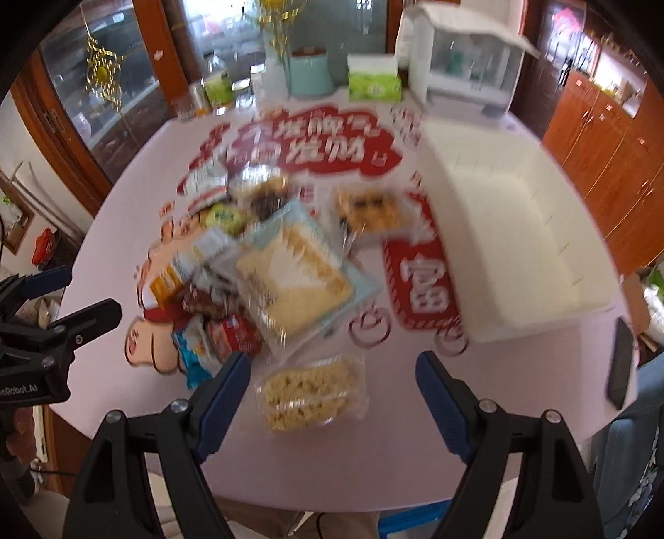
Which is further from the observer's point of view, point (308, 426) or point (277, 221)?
point (277, 221)

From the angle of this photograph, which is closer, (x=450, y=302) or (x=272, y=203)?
(x=450, y=302)

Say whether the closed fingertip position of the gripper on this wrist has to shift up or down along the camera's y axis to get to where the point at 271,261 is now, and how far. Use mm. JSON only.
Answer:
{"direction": "up", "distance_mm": 61}

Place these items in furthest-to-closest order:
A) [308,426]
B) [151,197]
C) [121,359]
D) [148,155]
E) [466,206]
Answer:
[148,155] > [151,197] > [466,206] > [121,359] > [308,426]

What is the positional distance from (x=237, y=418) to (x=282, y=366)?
0.245ft

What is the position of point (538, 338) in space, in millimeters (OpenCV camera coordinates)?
(257, 67, 236)

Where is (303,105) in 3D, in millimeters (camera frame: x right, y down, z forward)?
(-72, -439, 500)

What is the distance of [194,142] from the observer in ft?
1.519

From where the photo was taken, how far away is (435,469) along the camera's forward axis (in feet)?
0.612

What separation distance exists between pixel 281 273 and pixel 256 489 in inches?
8.96

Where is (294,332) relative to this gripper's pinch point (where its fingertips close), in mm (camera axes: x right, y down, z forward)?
(-38, 9, 110)

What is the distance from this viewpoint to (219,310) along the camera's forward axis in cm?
25.2

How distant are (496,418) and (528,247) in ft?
1.121

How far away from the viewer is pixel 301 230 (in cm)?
27.0

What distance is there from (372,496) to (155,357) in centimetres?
29.0

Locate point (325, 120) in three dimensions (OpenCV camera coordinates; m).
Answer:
(-0.017, -0.350, 0.454)

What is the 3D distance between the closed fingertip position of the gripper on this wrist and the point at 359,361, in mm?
120

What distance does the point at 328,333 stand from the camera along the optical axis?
25.7cm

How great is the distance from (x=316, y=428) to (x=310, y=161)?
381 millimetres

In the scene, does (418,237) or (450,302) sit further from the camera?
(418,237)

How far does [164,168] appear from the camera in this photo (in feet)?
1.397

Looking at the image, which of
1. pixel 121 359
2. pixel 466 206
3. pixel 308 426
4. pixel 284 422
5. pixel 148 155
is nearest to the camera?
pixel 284 422

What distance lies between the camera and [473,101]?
0.412m

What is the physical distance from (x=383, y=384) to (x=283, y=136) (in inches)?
18.22

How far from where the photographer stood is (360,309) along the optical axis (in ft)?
0.876

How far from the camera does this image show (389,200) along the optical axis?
0.915 feet

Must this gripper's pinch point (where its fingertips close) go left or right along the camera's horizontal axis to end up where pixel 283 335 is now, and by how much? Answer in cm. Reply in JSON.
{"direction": "left", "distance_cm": 4.9}
